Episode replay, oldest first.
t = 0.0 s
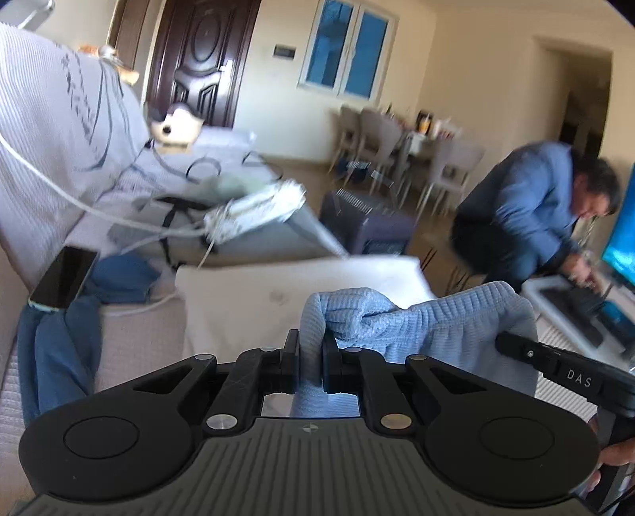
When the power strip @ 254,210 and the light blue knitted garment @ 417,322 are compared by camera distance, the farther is the power strip.
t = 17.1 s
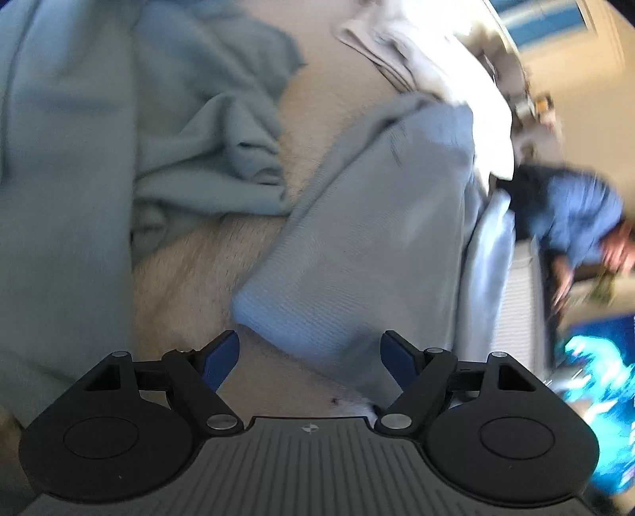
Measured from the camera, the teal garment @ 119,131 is 3.8 inches away.
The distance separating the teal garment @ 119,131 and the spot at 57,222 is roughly 1.8 inches.
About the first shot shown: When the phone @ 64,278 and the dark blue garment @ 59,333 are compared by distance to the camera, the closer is the dark blue garment.
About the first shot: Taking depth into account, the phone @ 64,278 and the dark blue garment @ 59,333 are 5.7 inches apart.
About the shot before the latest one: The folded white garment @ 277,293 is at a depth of 12.4 inches.
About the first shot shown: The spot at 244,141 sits 62.4 inches from the camera.
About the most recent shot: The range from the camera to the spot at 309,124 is 8.3 inches.
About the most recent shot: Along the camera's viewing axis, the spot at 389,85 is 11.3 inches out.
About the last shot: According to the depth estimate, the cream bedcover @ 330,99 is 9.0 inches from the camera.
